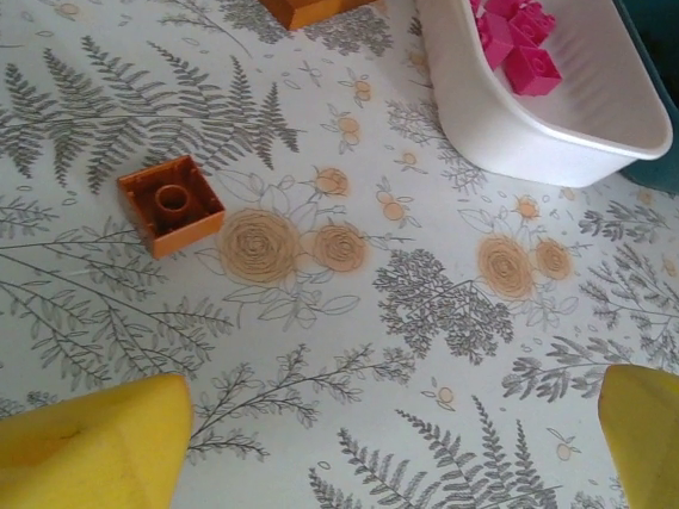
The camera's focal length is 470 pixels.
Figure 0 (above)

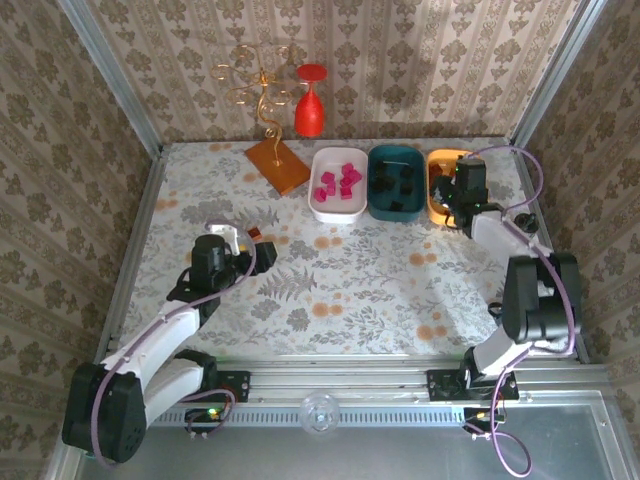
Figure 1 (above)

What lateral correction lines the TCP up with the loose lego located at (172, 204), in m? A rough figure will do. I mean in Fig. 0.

Approximately 0.09 m left.

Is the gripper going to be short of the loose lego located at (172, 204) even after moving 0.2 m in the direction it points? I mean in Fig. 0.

no

